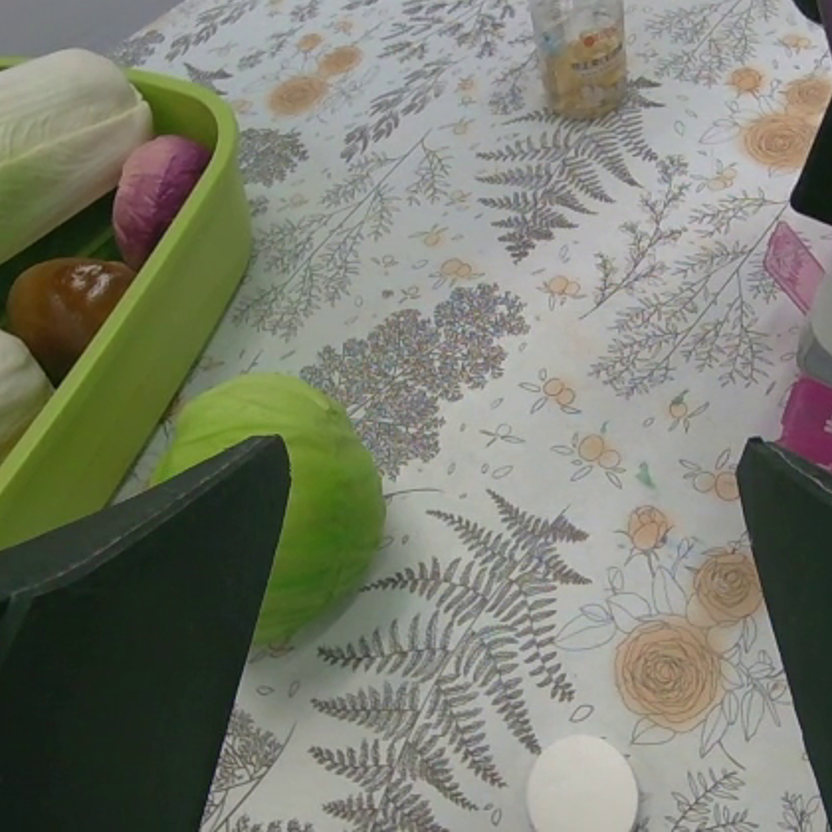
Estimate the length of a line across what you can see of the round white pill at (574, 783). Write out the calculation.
Real span: about 3.7 cm
Opposite edges: (529, 783), (634, 783)
Span in pixels = 634 - 529 = 105 px
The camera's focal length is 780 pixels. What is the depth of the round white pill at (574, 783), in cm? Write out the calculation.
Depth = focal length * real span / span in pixels = 780 * 3.7 / 105 = 27.5 cm
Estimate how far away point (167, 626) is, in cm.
10.0
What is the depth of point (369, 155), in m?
0.474
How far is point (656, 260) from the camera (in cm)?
39.7
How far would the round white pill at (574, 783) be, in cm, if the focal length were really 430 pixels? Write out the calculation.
Depth = focal length * real span / span in pixels = 430 * 3.7 / 105 = 15.2 cm
